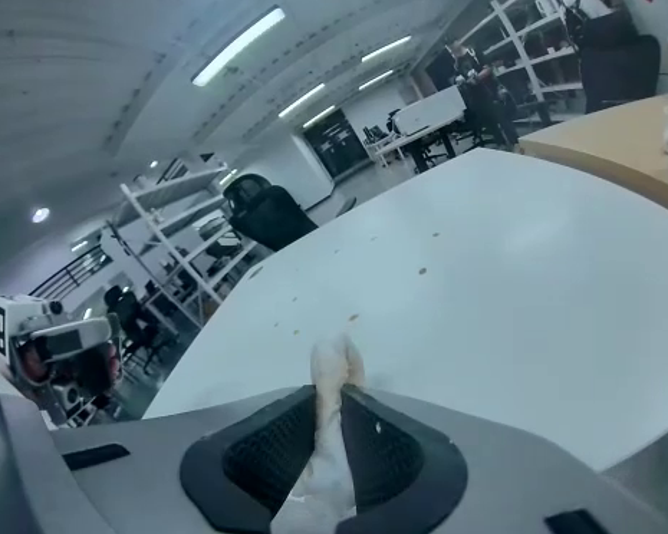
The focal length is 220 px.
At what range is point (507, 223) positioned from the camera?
0.199 metres

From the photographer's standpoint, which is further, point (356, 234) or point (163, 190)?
point (163, 190)

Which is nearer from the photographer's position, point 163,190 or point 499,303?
point 499,303

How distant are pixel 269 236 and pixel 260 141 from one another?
5.238 metres

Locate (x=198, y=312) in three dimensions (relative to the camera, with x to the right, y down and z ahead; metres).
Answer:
(-1.652, 0.539, 2.347)

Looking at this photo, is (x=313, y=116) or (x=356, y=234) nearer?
(x=356, y=234)

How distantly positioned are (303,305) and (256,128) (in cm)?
592.5

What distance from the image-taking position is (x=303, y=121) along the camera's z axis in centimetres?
519.2

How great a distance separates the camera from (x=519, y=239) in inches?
6.81

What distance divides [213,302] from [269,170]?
452.7cm

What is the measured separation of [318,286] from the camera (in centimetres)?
32.8

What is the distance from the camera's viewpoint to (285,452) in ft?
0.221

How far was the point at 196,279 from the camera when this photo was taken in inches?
76.17

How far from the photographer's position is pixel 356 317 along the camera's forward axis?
0.718ft

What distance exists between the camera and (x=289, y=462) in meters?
0.069

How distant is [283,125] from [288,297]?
6.003m

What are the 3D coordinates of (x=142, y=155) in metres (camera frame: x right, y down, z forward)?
(-3.002, -1.824, 2.561)

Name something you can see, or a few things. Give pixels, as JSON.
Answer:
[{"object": "tissue", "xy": [322, 470]}]
